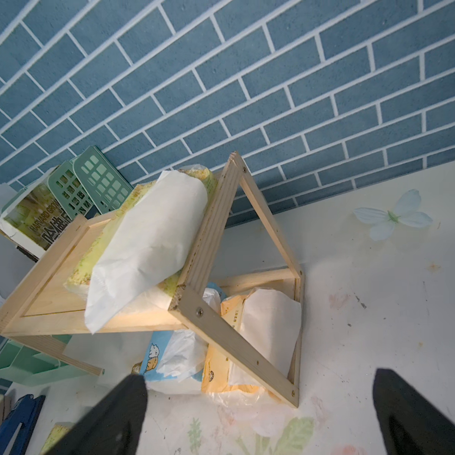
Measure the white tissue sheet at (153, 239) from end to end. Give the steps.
Physical size ≈ 12.8 cm
Edge pixels: (104, 324), (190, 177)
Size in pixels = √((190 - 104)² + (324 - 177)²) = 170 px
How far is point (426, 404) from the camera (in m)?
0.076
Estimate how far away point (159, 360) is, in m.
0.361
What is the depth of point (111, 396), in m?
0.079
